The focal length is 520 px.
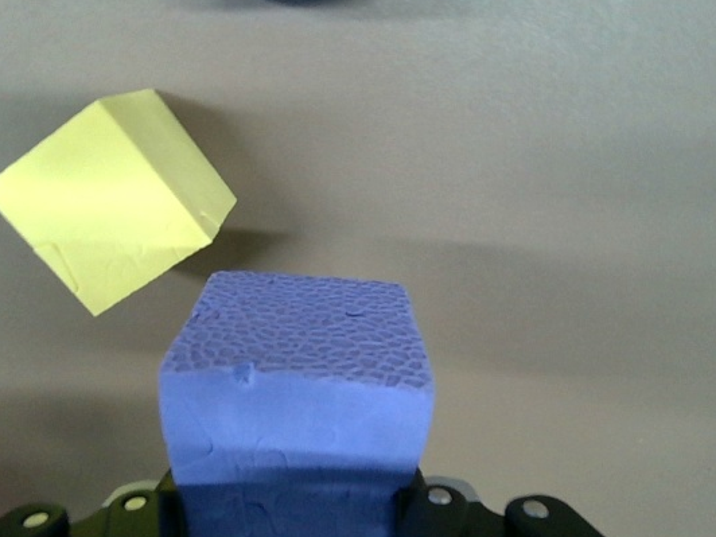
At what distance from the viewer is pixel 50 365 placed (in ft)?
0.914

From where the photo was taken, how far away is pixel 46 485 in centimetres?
31.0

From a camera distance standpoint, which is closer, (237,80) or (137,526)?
(137,526)

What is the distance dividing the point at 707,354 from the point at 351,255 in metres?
0.202

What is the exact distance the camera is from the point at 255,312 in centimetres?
13.6

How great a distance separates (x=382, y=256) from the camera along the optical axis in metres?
0.261

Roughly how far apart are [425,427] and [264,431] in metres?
0.035

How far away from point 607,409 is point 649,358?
0.038 m

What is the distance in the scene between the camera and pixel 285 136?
0.779ft

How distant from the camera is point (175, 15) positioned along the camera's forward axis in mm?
216

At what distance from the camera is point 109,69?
22.3cm

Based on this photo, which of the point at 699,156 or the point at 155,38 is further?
the point at 699,156

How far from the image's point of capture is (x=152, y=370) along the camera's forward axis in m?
0.283

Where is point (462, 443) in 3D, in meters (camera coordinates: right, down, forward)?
(0.061, 0.102, 0.309)

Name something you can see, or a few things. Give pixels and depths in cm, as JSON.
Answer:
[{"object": "purple block", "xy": [294, 404], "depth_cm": 11.0}]

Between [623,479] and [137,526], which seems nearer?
[137,526]

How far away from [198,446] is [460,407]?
0.211 m

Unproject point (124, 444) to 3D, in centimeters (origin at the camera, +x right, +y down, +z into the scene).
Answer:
(-13.8, 10.4, 30.1)
